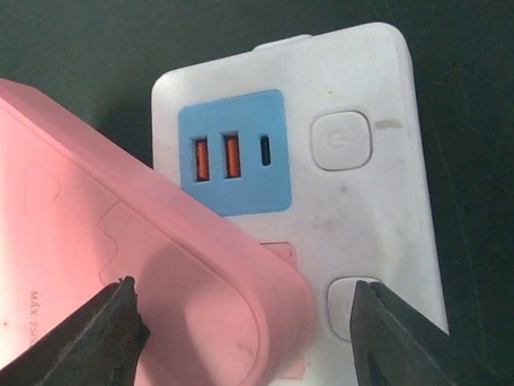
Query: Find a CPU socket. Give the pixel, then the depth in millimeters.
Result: I don't see the CPU socket anywhere in the frame.
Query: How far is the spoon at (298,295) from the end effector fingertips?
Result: I can't see the spoon here.
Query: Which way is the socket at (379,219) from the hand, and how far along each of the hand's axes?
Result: Should be 32mm right, 10mm up and 18mm forward.
